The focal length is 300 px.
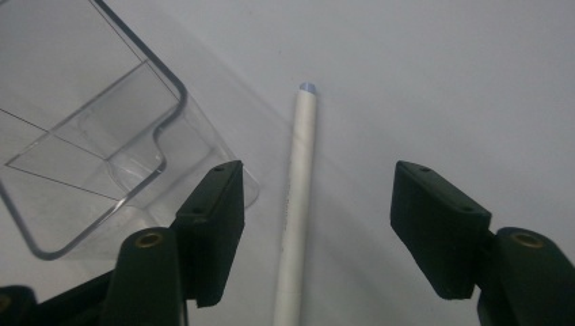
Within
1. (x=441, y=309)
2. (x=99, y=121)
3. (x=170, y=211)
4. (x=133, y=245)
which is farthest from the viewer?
(x=99, y=121)

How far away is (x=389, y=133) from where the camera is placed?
0.581ft

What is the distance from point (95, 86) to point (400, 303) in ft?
0.786

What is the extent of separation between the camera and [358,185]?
16.9cm

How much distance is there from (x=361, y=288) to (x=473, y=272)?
0.293 feet

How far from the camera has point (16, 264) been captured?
17.1 cm

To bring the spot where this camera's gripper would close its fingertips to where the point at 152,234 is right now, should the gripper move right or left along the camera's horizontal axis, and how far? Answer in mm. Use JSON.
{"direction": "left", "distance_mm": 39}

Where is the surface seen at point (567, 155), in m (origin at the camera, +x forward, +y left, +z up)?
(0.162, -0.155, 0.004)

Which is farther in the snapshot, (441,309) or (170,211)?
(170,211)

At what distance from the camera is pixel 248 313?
152 mm

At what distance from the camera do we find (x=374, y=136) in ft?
0.582

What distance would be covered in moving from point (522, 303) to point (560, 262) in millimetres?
17

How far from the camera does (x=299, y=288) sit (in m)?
0.145

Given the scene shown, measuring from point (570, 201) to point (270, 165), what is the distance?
162 millimetres

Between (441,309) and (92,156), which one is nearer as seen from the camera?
(441,309)

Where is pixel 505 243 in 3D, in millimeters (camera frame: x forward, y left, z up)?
(63, -47, -18)

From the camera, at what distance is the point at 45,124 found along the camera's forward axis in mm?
203

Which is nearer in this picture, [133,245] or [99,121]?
[133,245]

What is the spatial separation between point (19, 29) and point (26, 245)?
0.582ft

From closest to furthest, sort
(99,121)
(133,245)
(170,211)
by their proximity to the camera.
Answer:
(133,245), (170,211), (99,121)

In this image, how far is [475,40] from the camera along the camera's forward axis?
0.631 ft

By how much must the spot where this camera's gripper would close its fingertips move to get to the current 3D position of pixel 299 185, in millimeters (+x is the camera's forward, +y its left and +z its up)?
(49, 2, -6)

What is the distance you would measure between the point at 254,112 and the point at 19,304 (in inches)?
6.01

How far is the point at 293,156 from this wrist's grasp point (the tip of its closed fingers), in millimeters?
58

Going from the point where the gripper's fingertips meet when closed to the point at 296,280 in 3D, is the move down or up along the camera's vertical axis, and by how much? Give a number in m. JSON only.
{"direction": "down", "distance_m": 0.051}

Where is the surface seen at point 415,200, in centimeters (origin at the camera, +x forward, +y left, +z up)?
(8.7, -3.8, -1.1)

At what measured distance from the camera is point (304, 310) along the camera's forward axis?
150 mm
